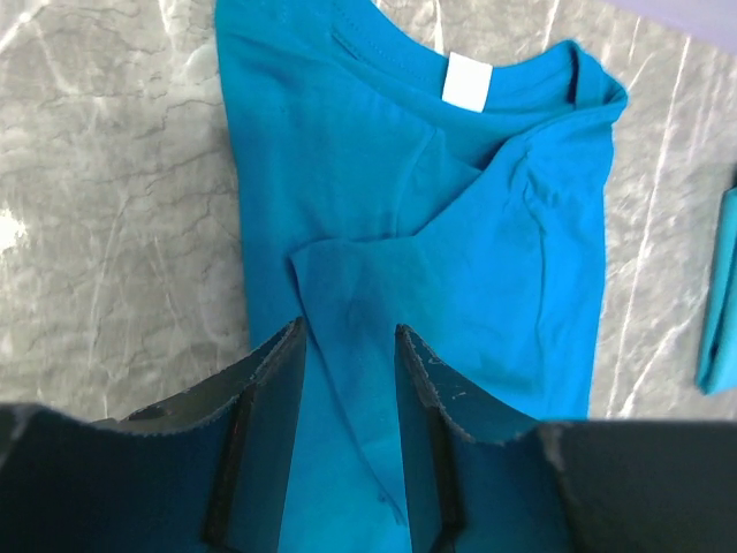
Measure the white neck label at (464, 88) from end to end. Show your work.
True size ≈ 2.3 cm
Endpoints: (460, 108), (472, 59)
Size in pixels = √((472 - 460)² + (108 - 59)²) = 50 px
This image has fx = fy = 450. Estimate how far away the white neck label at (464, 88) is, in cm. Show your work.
Distance = focal length × true size / size in pixels = 450 × 2.3 / 50 = 20.7 cm
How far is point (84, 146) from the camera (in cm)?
13.5
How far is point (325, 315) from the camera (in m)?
0.179
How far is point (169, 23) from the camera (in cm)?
14.3
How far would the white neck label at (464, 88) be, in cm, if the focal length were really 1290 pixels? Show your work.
Distance = focal length × true size / size in pixels = 1290 × 2.3 / 50 = 59.3 cm
